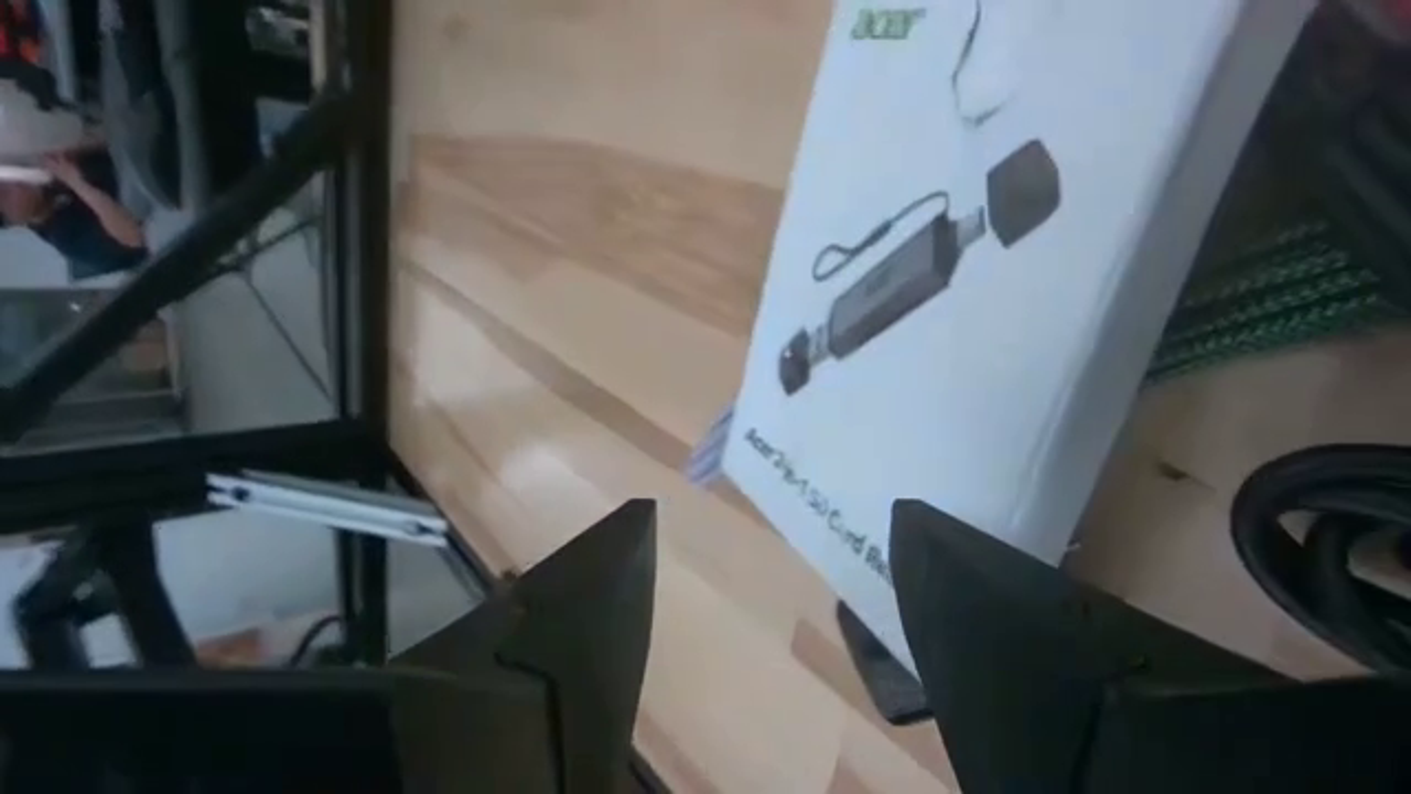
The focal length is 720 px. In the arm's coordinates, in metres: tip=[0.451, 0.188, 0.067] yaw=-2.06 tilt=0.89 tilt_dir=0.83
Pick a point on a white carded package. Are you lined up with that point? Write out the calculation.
White carded package: pixel (1026, 131)
Where the gripper would land if it went straight down: (902, 487)
Gap right in the image ≈ 0.018 m
Gap up in the image ≈ 0.060 m
Image right, in the arm's axes = (cos(yaw), sin(yaw)) = (cos(-2.06), sin(-2.06)) = (-0.470, -0.883)
Image up, in the arm's axes = (-sin(yaw), cos(yaw)) = (0.883, -0.470)
Move = gap right × image right + gap up × image up = 0.018 × (-0.470, -0.883) + 0.060 × (0.883, -0.470) = (0.045, -0.044) m
Goal = tip + move = (0.451, 0.188) + (0.045, -0.044) = (0.496, 0.144) m
Length of the move = √(0.045² + (-0.044)²) = 0.063 m
Lined up (within 0.02 m)? 0.063 ≥ 0.02, so no
